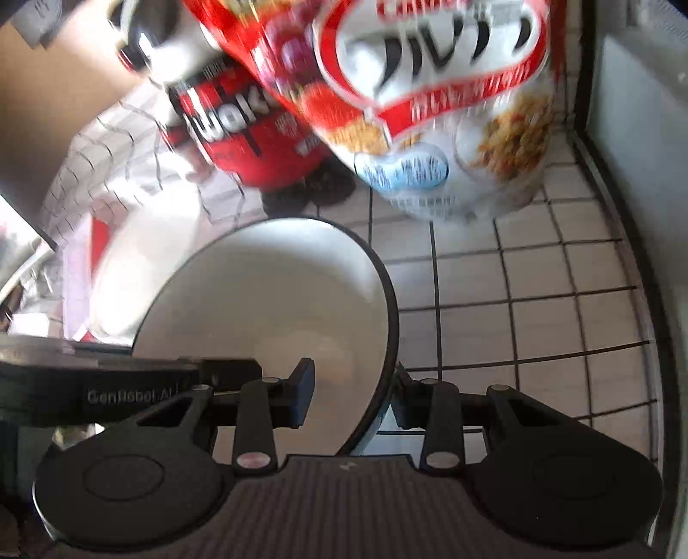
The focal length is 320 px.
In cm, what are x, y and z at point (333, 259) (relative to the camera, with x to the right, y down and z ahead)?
(-0.7, -1.3, 13.6)

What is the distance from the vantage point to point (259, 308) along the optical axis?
161mm

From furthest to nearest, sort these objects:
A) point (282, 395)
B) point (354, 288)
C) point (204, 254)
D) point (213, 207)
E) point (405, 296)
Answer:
point (213, 207)
point (405, 296)
point (204, 254)
point (354, 288)
point (282, 395)

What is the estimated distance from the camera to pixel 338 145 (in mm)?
181

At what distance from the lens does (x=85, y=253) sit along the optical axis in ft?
1.208

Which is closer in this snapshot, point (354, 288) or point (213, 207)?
point (354, 288)

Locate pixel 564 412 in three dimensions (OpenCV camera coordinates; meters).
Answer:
(0.126, 0.071, 0.147)

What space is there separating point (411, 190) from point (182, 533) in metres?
0.199

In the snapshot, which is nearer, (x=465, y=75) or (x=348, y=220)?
(x=465, y=75)

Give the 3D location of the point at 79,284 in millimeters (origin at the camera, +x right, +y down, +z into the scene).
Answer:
(-408, -10, 358)

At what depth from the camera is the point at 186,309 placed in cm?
15.2

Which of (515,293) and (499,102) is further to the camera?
(515,293)

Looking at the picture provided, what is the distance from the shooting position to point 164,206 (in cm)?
25.0

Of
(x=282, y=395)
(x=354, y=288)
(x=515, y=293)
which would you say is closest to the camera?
(x=282, y=395)

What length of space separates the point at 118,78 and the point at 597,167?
1.535ft

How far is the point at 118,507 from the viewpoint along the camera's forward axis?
0.034 m

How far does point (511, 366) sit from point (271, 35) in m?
0.225

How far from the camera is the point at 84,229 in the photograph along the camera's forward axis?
347 mm

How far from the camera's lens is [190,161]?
21.3 cm

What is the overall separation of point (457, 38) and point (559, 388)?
0.672 feet

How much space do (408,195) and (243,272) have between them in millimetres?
113

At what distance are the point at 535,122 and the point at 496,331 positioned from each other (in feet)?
0.442

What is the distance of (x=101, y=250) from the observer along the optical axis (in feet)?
1.074
